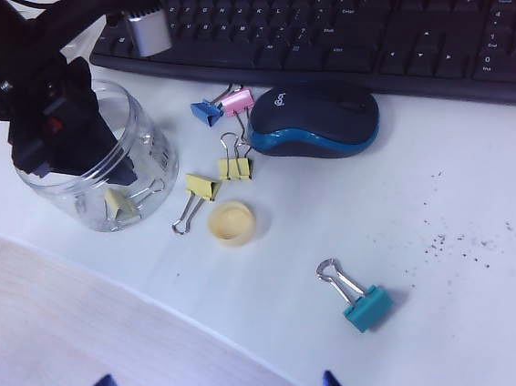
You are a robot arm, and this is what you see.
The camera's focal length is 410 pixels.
The side of the image the black keyboard at pixel (x=458, y=49) must move toward to reach the teal clip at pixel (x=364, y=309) is the left.
Considering only the image's vertical axis, the way the black keyboard at pixel (x=458, y=49) lies from the teal clip is up.
